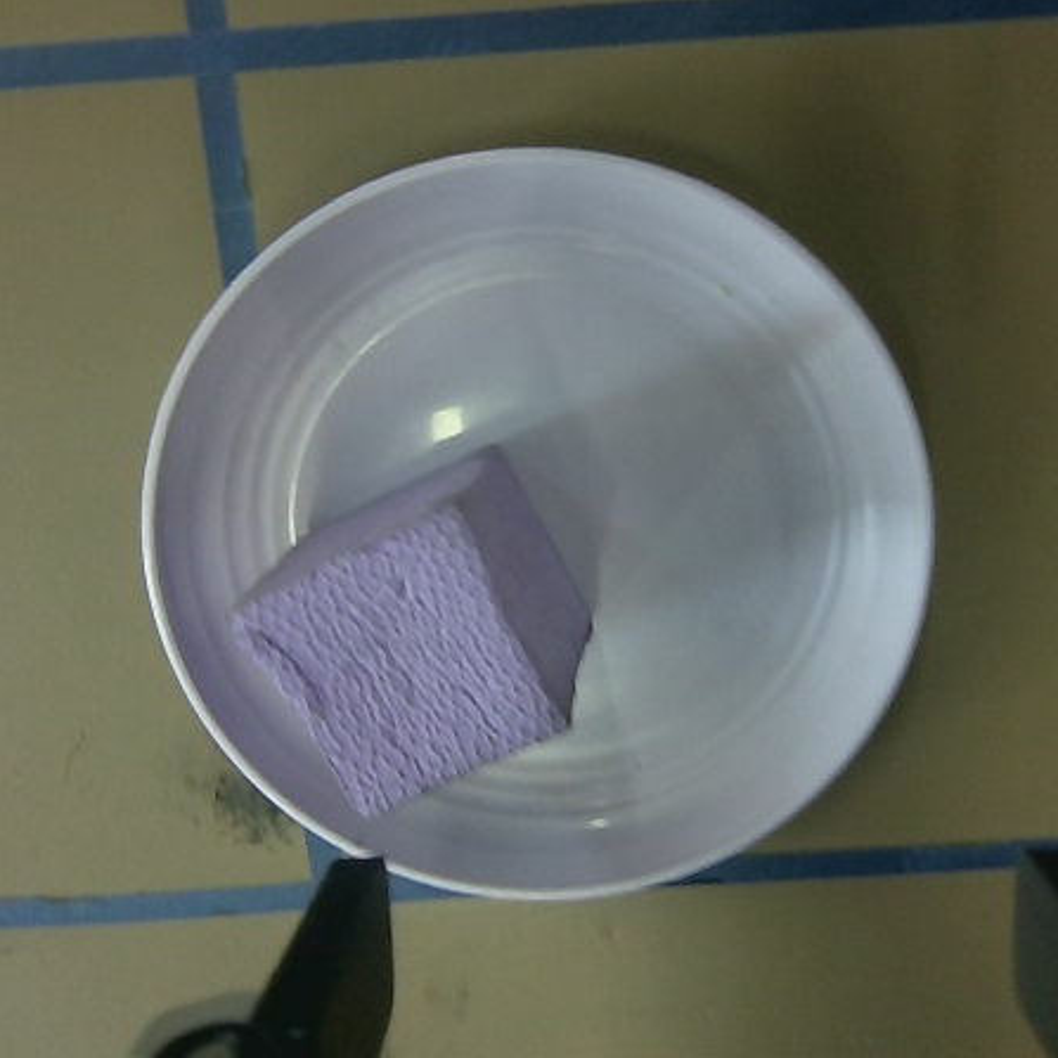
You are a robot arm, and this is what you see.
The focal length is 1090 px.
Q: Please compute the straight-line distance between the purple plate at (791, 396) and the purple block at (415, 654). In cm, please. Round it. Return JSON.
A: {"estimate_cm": 12}
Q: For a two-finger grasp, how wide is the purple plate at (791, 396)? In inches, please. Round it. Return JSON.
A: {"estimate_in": 8}
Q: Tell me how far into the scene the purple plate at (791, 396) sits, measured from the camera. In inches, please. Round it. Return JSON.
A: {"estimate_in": 11}
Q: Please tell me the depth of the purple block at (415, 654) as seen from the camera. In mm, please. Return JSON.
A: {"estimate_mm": 225}
